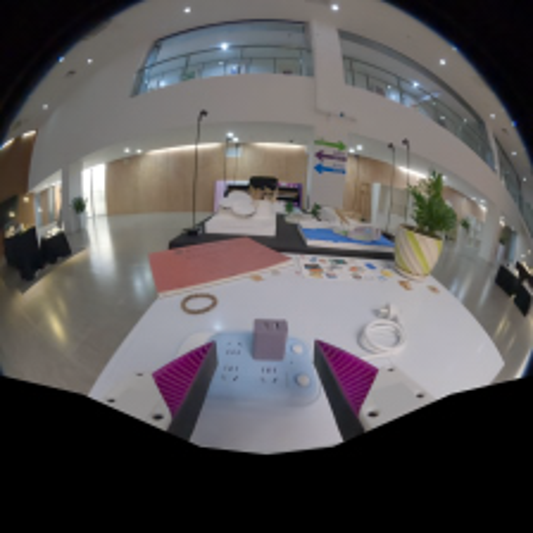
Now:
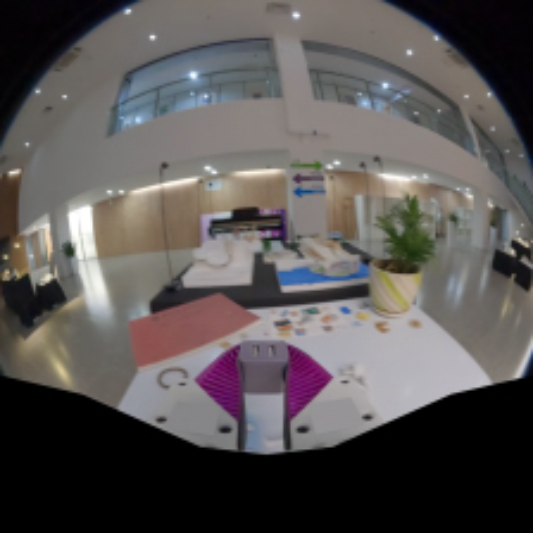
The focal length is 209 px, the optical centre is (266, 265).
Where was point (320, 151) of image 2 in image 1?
[345, 132]
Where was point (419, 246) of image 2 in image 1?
[443, 216]
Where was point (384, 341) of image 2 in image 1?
[407, 296]
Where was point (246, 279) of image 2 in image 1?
[270, 231]
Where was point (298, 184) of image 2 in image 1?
[320, 160]
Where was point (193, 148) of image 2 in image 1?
[219, 113]
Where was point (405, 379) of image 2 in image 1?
[432, 328]
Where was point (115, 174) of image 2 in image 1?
[135, 133]
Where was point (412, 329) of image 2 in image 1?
[431, 293]
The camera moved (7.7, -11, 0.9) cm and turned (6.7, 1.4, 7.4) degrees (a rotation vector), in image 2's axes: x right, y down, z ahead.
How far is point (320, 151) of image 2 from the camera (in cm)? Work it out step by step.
Same point in image 1: (345, 132)
Lens distortion: too large to triangulate
Depth by eye ≈ 322.1 cm
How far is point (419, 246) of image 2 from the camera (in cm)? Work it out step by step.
Same point in image 1: (443, 216)
Lens distortion: too large to triangulate
Depth by eye ≈ 45.4 cm
